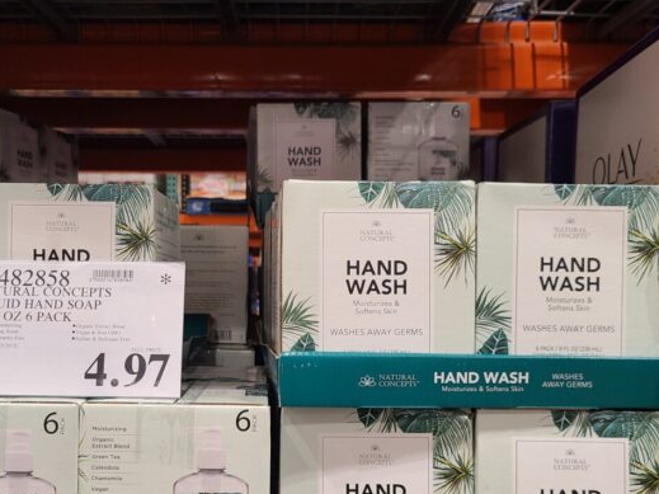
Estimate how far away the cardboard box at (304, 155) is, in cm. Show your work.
Edge pixels: (262, 102), (262, 225)
True span ~ 18.4 cm
Span in the image = 225 - 102 = 123 px
Focal length ~ 730 px
Depth = focal length * true span / span in the image = 730 * 18.4 / 123 = 109.2 cm
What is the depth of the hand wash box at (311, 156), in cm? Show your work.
Edge pixels: (262, 102), (262, 226)
True span ~ 18.6 cm
Span in the image = 226 - 102 = 124 px
Depth = focal length * true span / span in the image = 730 * 18.6 / 124 = 109.5 cm
